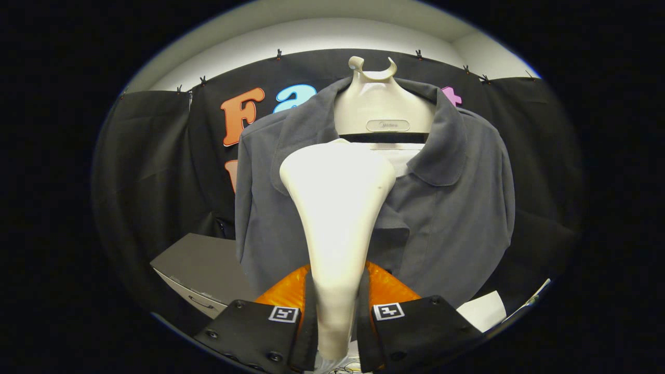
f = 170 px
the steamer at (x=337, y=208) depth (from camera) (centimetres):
12
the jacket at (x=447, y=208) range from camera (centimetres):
18
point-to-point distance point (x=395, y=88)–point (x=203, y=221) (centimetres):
132
